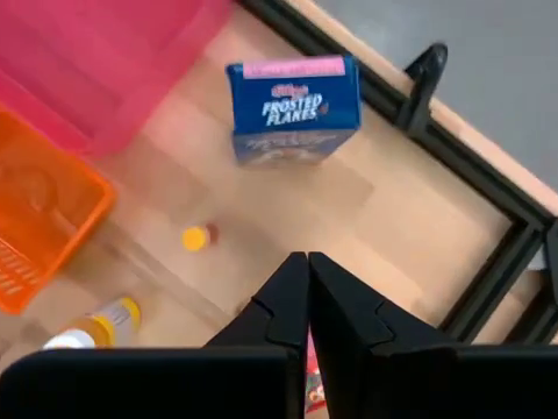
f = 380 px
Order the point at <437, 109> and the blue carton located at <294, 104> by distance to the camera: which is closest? blue carton located at <294, 104>
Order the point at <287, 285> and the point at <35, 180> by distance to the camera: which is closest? point at <287, 285>
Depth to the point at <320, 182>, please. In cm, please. 32.6
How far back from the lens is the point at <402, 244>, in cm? 32.7
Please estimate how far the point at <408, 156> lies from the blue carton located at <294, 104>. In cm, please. 16.9
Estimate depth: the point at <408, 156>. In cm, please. 32.9
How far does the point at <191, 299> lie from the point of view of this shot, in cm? 31.9
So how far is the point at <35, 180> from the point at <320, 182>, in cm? 23.8
